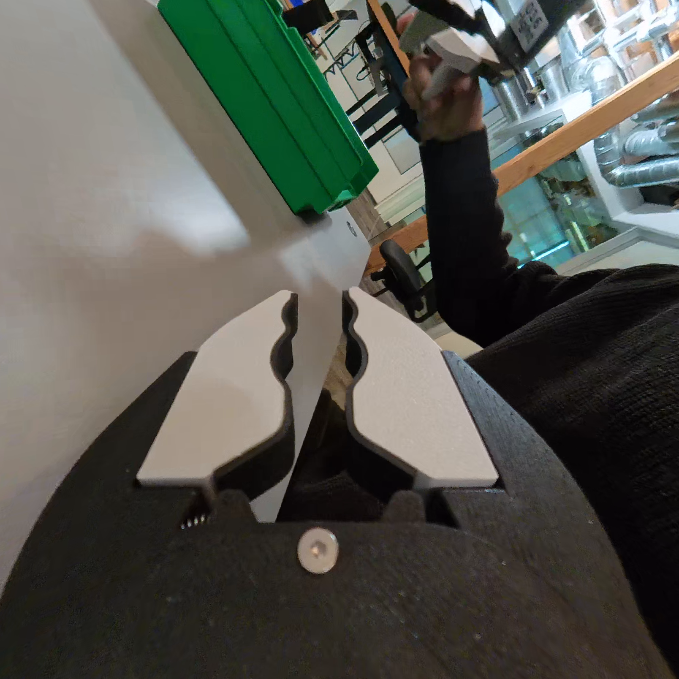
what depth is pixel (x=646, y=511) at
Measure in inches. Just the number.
8.3
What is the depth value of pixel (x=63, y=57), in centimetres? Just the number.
18.8
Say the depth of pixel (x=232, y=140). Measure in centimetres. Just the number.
35.4
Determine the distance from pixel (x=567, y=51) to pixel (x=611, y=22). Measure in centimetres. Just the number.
56.9
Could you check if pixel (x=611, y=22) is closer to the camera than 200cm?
no
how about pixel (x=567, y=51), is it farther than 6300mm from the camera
no
